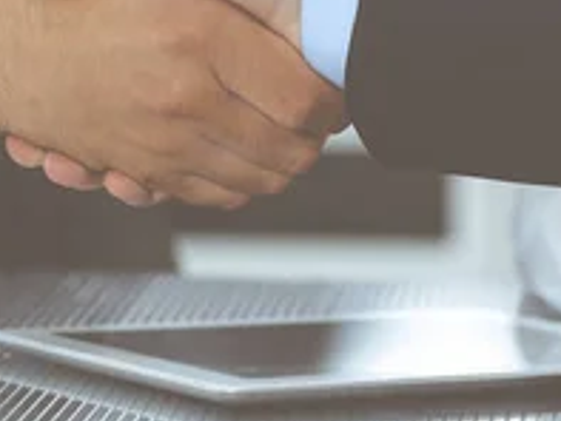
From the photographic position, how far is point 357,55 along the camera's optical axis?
3.35 ft

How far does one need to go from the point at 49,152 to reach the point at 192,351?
40 centimetres

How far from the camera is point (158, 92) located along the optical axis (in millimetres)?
1216

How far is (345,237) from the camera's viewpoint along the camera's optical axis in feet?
9.58

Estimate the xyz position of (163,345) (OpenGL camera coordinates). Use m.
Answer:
(-0.06, -0.07, -0.95)

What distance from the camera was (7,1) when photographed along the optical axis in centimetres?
125

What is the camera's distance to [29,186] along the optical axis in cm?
181

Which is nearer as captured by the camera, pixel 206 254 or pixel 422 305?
pixel 422 305

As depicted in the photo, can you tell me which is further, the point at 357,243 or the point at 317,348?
the point at 357,243

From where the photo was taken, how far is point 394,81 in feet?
3.33

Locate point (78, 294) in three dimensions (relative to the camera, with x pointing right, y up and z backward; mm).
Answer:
(-135, -56, -1243)

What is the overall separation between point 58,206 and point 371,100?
2.76ft

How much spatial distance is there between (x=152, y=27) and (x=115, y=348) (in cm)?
33

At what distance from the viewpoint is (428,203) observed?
9.52ft

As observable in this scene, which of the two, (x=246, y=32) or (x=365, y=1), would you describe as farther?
(x=246, y=32)

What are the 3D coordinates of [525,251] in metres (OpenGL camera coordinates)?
(0.20, -0.03, -1.54)

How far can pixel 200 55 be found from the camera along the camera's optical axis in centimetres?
121

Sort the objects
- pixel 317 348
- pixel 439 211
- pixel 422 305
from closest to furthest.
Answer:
pixel 317 348 < pixel 422 305 < pixel 439 211

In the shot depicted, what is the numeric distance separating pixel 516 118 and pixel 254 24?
0.27m

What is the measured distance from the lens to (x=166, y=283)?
4.30 feet

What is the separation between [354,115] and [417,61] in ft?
0.16

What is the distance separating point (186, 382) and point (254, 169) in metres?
0.44

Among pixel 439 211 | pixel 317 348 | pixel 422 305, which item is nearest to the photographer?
pixel 317 348
